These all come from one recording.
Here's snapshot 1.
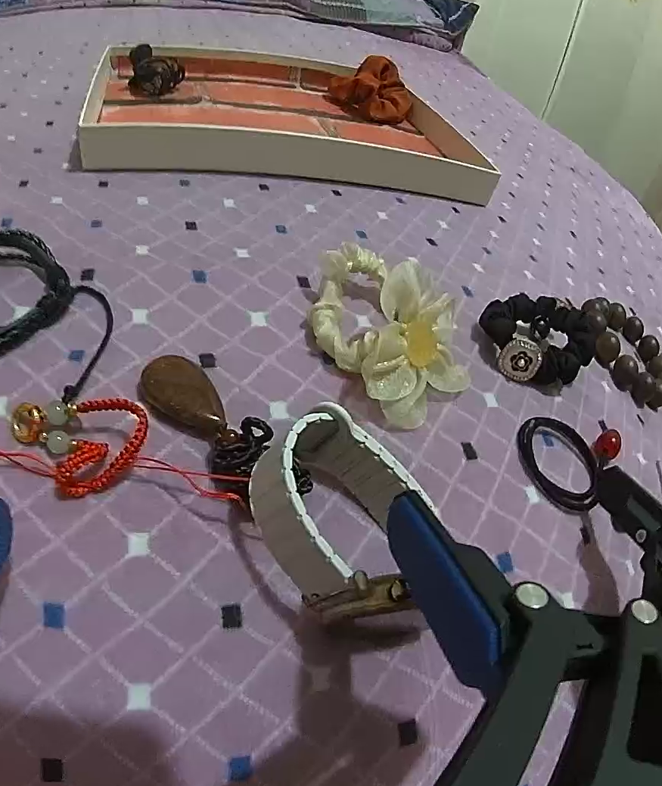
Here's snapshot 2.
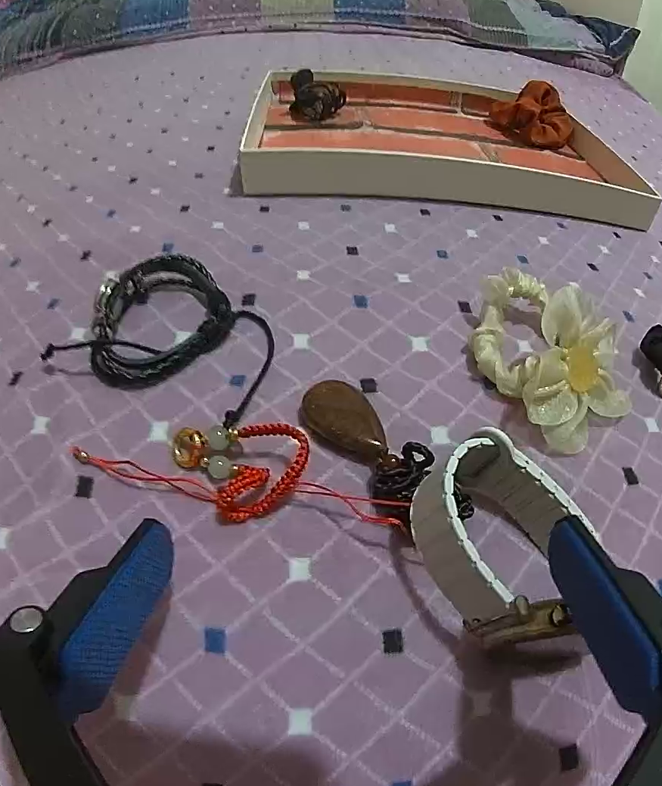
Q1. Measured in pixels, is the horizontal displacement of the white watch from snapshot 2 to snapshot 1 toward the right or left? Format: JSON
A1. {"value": "left"}

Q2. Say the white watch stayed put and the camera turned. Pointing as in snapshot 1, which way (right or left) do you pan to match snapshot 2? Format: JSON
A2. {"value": "left"}

